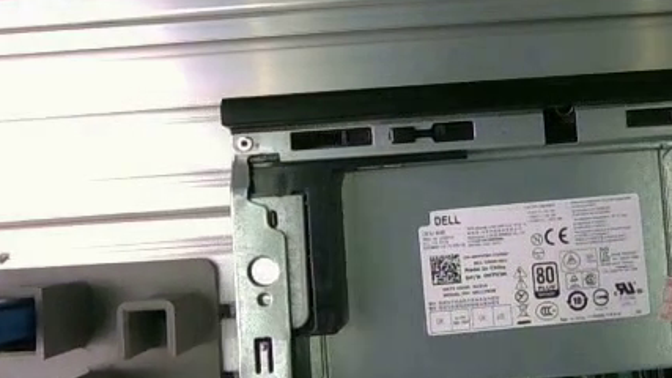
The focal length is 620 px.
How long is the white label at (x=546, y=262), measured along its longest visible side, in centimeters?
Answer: 7.7 centimeters
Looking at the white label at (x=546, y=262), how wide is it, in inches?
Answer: 1.6 inches
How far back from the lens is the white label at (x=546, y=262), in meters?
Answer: 0.215 meters
